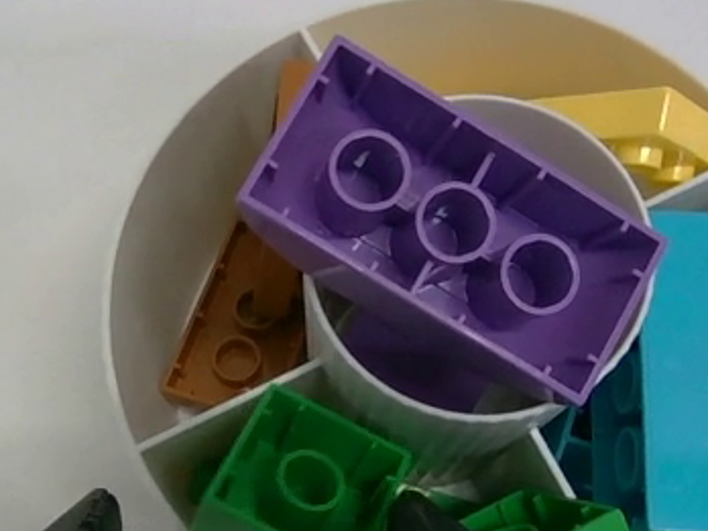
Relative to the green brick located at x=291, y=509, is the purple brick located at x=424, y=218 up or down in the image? Up.
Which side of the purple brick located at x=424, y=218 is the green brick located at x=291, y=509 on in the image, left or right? Left.
